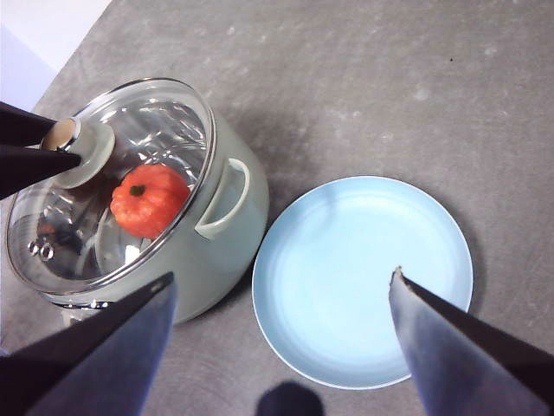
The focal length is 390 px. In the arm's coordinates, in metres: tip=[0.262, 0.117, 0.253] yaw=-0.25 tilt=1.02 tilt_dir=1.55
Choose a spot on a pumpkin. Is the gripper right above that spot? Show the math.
Pumpkin: at (150, 198)
Spot straight below the gripper: (382, 397)
Error right in the image ≈ -0.187 m
Error up in the image ≈ 0.170 m
Image right, in the arm's axes = (cos(yaw), sin(yaw)) = (cos(-0.25), sin(-0.25)) = (0.969, -0.247)
Image up, in the arm's axes = (-sin(yaw), cos(yaw)) = (0.247, 0.969)
Move = error right × image right + error up × image up = -0.187 × (0.969, -0.247) + 0.170 × (0.247, 0.969) = (-0.139, 0.211) m
Goal = tip + move = (0.262, 0.117) + (-0.139, 0.211) = (0.123, 0.328) m
Length of the move = √((-0.139)² + 0.211²) = 0.253 m
Lined up (within 0.02 m)? 0.253 ≥ 0.02, so no
